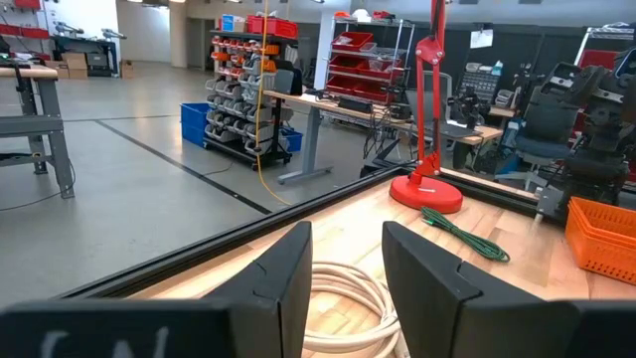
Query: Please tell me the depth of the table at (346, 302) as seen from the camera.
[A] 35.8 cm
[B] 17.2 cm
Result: [A] 35.8 cm
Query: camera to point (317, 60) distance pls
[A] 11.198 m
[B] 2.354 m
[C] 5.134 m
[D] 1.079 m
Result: [C] 5.134 m
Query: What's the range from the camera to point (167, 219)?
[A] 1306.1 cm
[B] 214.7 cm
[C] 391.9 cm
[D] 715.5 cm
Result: [B] 214.7 cm
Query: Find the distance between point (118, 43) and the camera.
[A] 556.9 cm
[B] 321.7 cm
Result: [A] 556.9 cm
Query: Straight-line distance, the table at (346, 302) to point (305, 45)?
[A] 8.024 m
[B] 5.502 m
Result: [B] 5.502 m
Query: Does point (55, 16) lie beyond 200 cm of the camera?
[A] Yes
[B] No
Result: [A] Yes
